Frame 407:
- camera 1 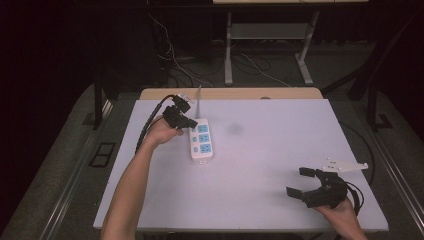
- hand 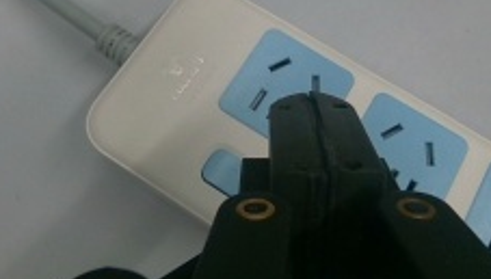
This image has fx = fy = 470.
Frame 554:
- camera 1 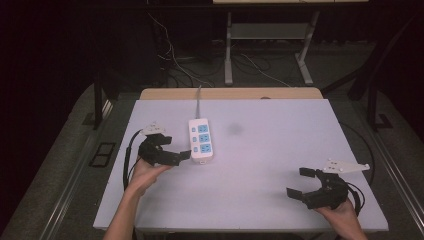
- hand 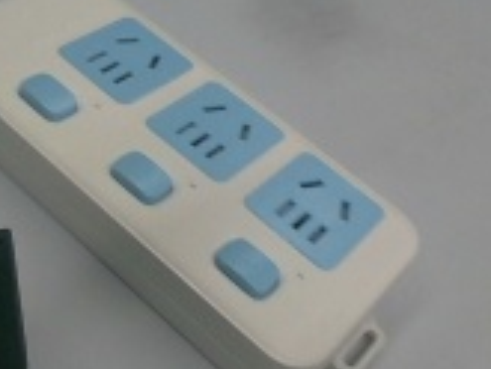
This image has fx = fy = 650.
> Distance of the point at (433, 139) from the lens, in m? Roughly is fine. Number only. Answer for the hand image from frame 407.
0.15
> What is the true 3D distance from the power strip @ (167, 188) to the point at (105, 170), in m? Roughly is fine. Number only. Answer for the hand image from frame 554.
0.02
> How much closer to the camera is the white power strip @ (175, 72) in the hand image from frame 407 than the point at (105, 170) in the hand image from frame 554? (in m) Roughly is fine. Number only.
0.04
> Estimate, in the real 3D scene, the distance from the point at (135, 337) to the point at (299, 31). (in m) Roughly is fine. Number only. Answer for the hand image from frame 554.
0.17
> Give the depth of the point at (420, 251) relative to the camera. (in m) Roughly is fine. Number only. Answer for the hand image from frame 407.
0.06
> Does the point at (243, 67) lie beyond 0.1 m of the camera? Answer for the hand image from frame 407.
Yes
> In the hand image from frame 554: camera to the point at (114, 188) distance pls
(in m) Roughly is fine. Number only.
0.19
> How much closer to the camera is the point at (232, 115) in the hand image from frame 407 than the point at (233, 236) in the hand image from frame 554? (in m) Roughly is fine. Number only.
0.04
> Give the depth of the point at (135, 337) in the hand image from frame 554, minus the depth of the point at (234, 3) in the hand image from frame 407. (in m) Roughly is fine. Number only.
0.03
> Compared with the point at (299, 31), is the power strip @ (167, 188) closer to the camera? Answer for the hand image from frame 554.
Yes
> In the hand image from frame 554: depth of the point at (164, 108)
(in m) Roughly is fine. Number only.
0.21
